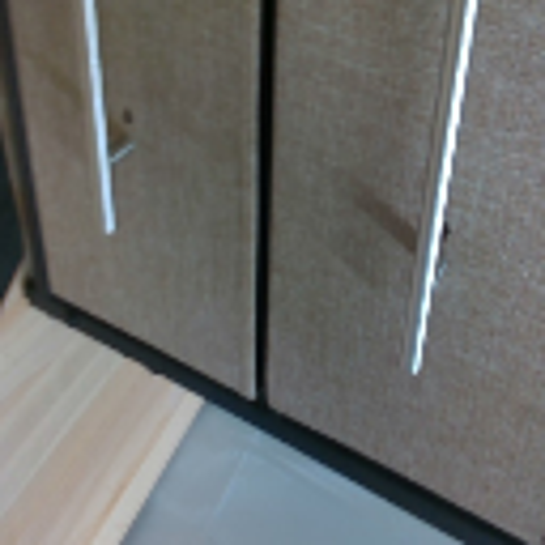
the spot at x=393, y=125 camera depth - 27 centimeters
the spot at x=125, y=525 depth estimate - 69 centimeters
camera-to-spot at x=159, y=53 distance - 32 centimeters
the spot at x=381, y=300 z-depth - 31 centimeters
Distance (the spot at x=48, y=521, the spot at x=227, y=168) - 39 centimeters
